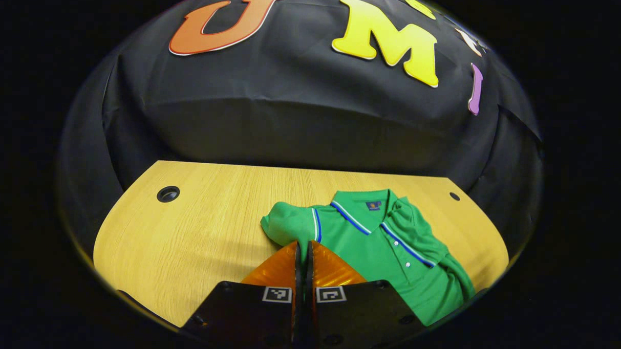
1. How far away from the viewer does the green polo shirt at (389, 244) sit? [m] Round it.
0.23
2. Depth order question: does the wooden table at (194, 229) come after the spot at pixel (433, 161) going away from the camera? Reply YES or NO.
NO
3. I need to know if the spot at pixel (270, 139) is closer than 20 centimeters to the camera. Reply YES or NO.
NO
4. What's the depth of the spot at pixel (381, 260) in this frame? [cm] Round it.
20
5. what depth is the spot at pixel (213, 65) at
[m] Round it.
0.21
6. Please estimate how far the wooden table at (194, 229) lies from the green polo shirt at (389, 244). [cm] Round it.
31
